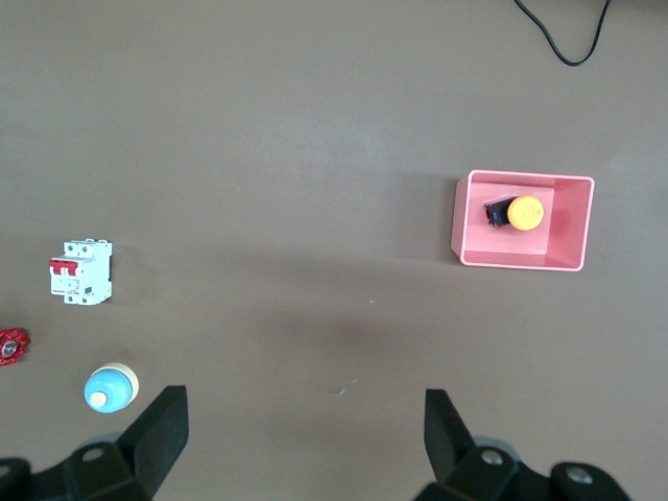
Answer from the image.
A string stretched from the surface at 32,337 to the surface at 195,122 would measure 0.375 m.
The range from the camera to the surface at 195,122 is 0.515 m.
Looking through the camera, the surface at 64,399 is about 0.567 m away.
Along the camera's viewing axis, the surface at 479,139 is 0.516 m out.
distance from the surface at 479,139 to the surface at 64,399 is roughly 0.673 m
